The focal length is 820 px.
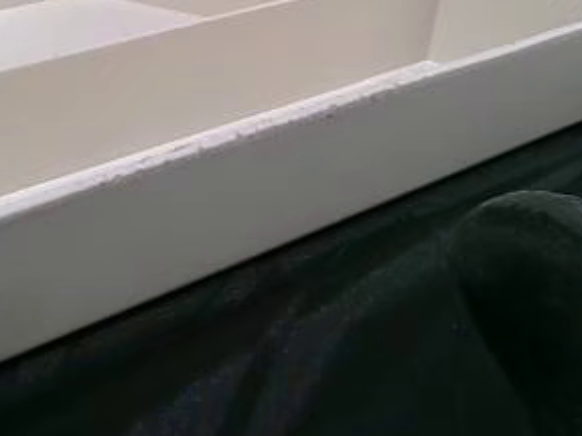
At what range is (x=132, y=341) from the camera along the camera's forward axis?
151 millimetres

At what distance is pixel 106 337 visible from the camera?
151 mm

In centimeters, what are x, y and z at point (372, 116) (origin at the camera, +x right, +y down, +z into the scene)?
(1.5, -2.0, 16.6)

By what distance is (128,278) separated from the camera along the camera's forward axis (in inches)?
6.01

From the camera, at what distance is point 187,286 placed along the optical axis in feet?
0.54

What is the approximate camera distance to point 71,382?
0.14 metres

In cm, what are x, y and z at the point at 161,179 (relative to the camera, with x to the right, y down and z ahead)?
(-2.3, -0.7, 14.1)

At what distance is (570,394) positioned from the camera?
0.274 feet

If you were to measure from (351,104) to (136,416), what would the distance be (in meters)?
0.07

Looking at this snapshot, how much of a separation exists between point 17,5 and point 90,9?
0.074ft

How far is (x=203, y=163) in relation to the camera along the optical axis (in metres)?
0.14

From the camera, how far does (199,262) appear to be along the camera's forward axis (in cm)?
16.3

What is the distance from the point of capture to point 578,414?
8.2 centimetres

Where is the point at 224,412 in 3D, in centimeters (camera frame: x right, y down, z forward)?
(-1.2, 3.3, 14.3)

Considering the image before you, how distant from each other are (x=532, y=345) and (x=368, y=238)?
0.305 feet

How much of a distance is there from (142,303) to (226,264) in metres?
0.02
